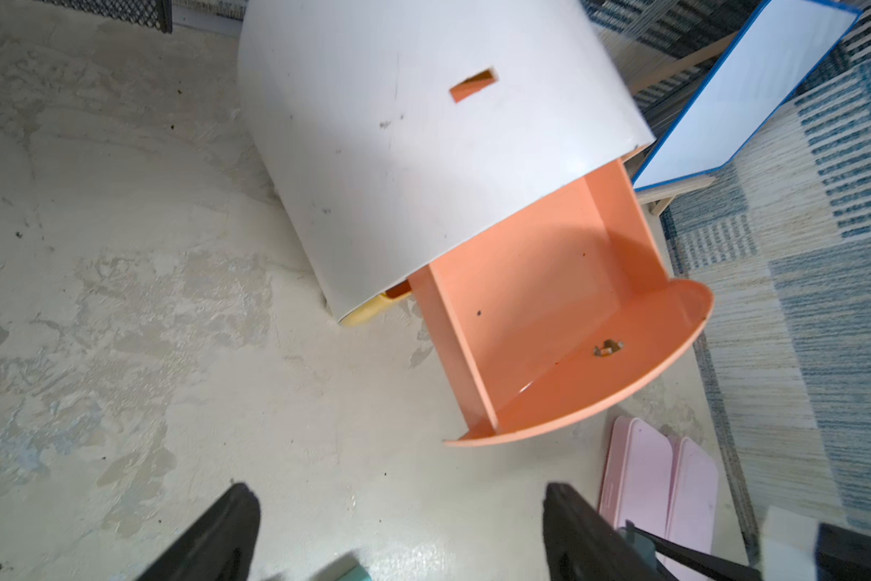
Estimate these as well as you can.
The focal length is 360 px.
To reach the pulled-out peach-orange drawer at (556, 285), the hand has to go right.
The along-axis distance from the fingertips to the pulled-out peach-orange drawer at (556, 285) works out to 16.1 cm.
